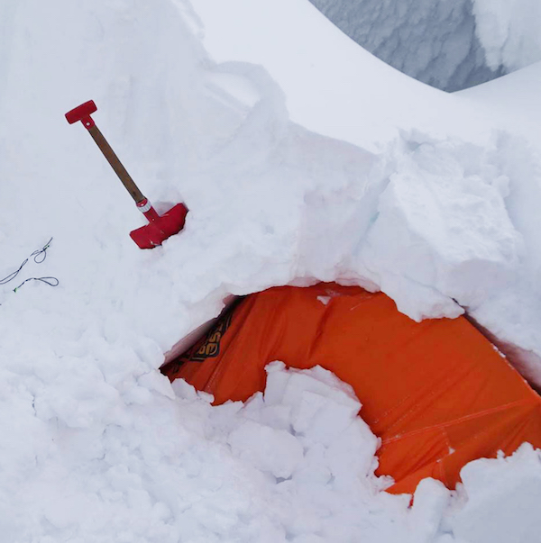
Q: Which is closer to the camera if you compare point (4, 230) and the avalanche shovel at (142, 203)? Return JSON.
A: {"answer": "avalanche shovel at (142, 203)"}
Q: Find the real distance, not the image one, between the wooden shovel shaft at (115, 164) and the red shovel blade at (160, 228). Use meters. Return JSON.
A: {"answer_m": 0.30}
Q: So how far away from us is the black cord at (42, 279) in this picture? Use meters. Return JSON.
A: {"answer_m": 3.40}
